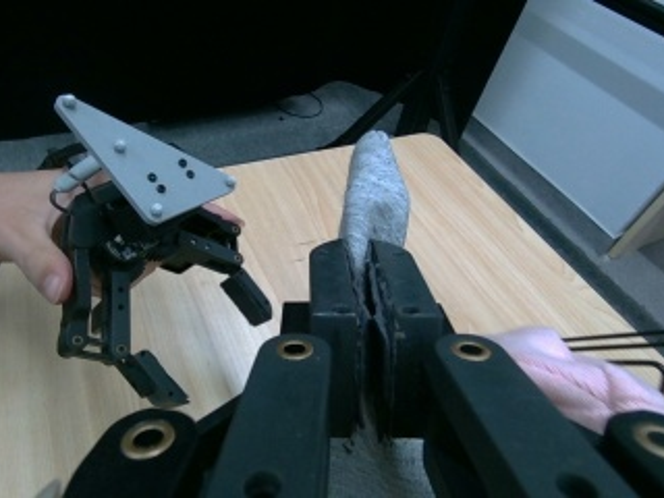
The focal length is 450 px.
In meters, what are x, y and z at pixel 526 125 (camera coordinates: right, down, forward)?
(0.682, -0.435, 1.601)

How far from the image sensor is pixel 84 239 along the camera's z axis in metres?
0.23

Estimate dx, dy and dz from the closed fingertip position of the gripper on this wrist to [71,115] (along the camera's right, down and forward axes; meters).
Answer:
(-0.122, -0.066, 0.085)

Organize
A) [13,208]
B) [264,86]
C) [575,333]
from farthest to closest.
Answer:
[264,86], [575,333], [13,208]

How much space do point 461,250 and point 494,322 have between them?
98 mm

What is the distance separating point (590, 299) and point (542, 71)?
1241 mm

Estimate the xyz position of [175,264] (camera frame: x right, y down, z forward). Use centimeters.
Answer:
(-10.5, 1.0, 29.9)

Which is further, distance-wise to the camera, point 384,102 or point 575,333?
point 384,102

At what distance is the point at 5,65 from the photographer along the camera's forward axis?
114.6cm

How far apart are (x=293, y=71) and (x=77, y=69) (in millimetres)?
700

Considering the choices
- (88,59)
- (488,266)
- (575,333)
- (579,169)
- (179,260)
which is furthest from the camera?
(579,169)

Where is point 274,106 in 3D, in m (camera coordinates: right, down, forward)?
(-0.220, -0.546, 1.726)

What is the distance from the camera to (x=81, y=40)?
1.19 meters

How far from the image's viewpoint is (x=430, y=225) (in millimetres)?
543

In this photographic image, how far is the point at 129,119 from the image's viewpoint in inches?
56.30

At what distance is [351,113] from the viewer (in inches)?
70.19

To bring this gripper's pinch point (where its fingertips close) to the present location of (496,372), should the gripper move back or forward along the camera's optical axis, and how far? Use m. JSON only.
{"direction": "back", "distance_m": 0.048}

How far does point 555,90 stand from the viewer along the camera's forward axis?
1.47 meters

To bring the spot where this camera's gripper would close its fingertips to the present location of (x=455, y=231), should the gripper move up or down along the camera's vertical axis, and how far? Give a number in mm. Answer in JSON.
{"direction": "up", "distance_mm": 27}

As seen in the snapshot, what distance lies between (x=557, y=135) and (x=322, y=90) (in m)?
0.91

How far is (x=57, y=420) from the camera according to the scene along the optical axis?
1.077 feet

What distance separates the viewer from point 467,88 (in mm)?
1446

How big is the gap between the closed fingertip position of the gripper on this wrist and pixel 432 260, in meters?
0.41

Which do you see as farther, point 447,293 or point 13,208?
point 447,293

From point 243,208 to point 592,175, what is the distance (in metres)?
1.32

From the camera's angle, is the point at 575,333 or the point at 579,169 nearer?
the point at 575,333

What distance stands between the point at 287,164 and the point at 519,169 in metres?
1.33
